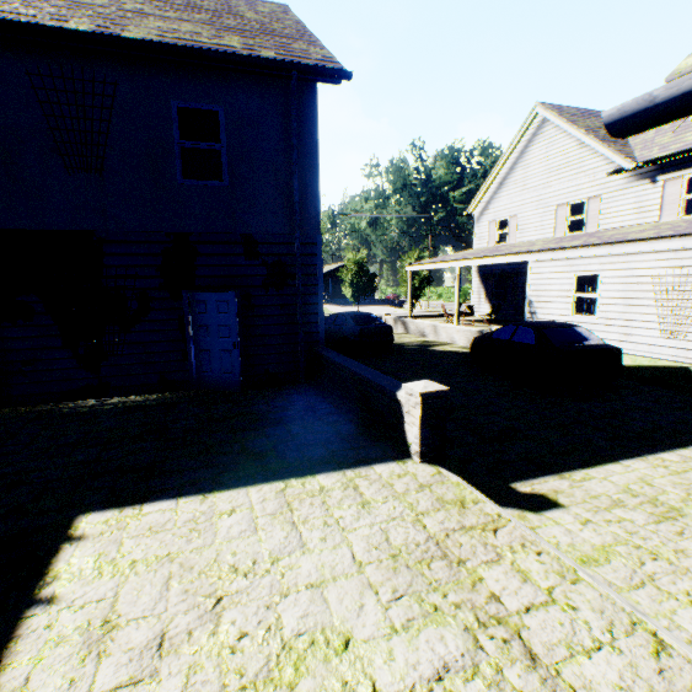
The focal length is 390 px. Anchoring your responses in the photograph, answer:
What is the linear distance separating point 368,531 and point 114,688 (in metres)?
2.18

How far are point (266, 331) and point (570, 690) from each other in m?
8.05

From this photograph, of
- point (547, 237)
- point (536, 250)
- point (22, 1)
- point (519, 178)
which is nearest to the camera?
point (22, 1)

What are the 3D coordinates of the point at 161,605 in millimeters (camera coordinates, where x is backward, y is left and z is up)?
(-2800, 1373, -1925)

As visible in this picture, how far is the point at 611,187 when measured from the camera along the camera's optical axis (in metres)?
18.2

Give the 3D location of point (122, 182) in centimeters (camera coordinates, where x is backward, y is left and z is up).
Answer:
(-785, 455, 330)

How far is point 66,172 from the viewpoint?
7501 mm

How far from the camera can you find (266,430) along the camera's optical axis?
6310mm

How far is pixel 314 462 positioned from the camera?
515 centimetres

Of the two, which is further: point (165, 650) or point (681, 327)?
point (681, 327)

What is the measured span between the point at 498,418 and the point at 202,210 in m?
7.69

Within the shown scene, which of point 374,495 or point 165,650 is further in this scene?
point 374,495

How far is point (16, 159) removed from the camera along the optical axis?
7.20m

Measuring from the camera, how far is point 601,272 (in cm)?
1347

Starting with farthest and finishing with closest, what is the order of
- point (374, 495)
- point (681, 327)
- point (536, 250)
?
point (536, 250) > point (681, 327) > point (374, 495)

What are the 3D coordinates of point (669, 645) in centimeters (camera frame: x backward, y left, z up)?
(-255, -205, -191)

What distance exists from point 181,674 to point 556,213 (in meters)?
23.6

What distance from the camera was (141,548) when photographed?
342cm

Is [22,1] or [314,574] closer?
[314,574]

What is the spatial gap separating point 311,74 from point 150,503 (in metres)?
8.80

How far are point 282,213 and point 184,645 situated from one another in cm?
826

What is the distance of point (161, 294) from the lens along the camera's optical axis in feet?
27.5

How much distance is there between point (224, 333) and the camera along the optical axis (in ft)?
27.9
